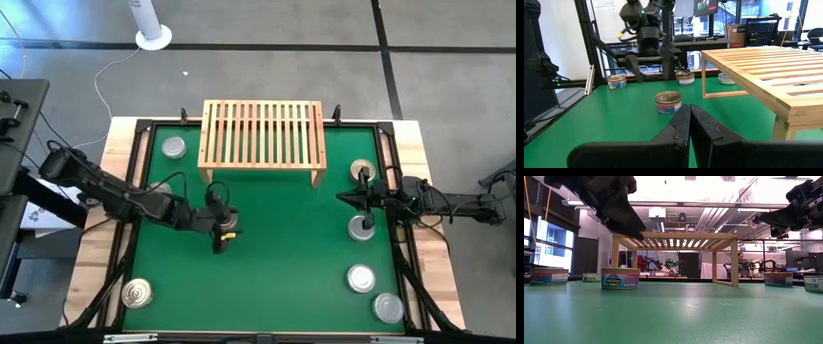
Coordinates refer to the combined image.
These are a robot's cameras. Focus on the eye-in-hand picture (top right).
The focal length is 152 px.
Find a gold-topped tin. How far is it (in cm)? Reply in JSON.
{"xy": [667, 102], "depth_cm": 44.5}
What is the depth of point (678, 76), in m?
0.693
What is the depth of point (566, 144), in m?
0.366
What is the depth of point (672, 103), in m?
0.448
